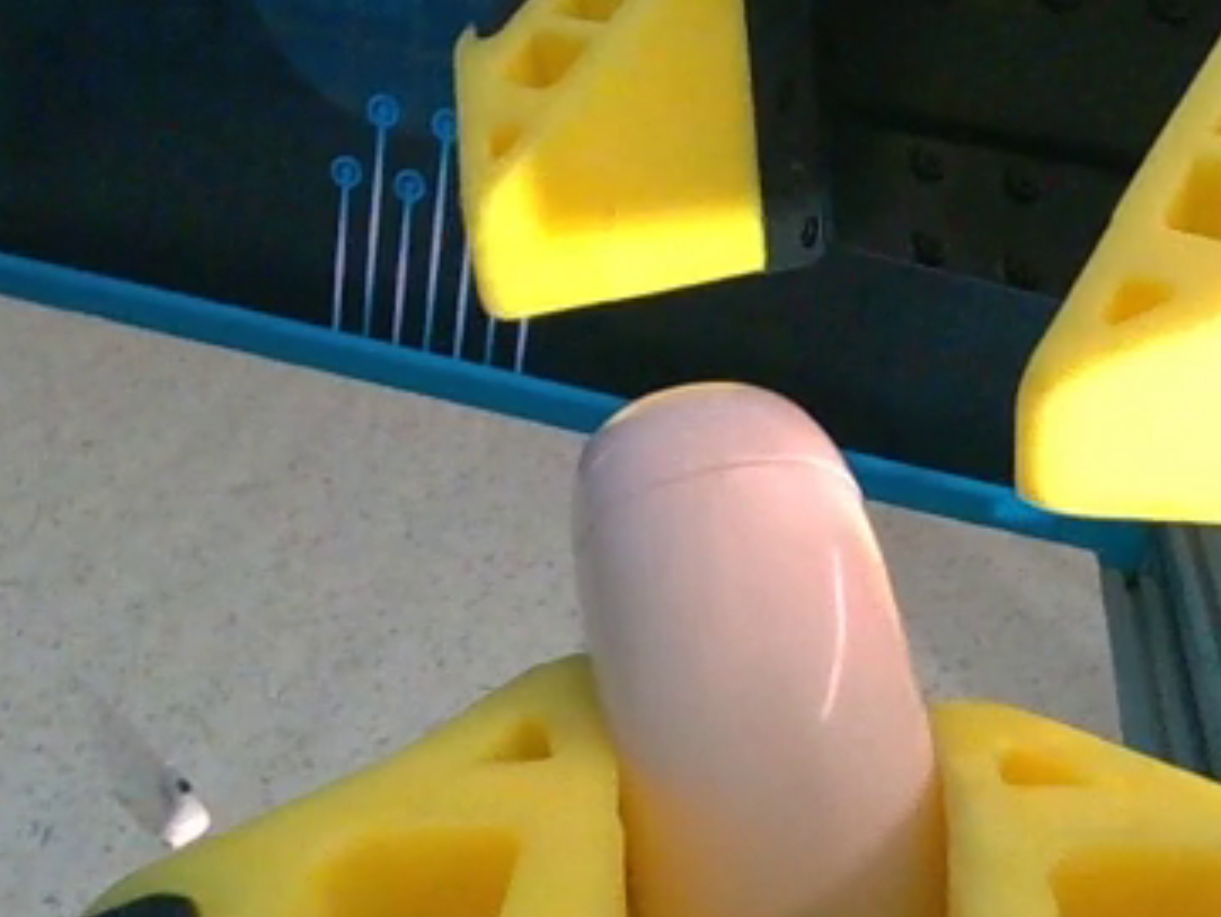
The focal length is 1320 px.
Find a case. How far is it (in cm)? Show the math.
Location: (749, 729)
Endpoints: (619, 762), (929, 708)
Size in the image = √((929 - 619)² + (762 - 708)²) = 315 px
Actual size ≈ 1.9 cm
Distance = focal length × actual size / size in the image = 1320 × 1.9 / 315 = 8.0 cm
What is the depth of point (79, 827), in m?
0.411
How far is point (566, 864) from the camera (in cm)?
6.6
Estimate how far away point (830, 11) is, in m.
0.203
